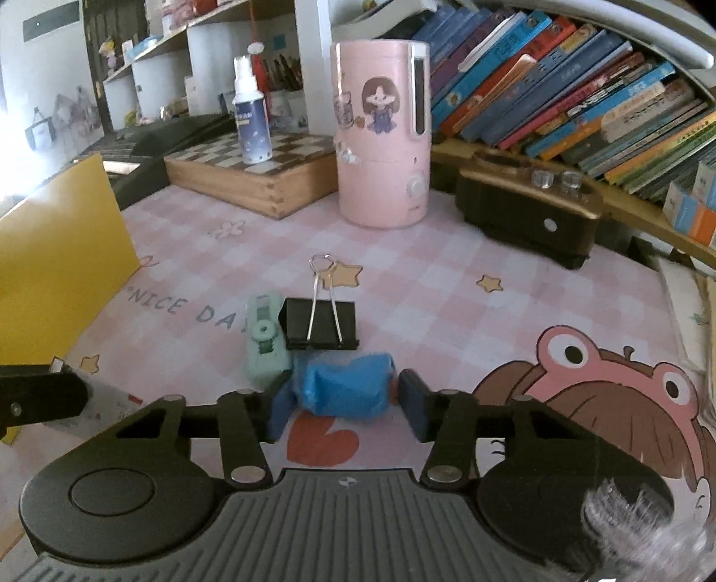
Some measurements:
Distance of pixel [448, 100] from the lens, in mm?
Roughly 359 mm from the viewpoint.
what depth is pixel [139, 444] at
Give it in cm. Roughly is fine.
Depth: 6 cm.
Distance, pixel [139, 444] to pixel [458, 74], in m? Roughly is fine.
roughly 0.45 m
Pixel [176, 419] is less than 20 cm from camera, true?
Yes.
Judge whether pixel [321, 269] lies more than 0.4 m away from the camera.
No.
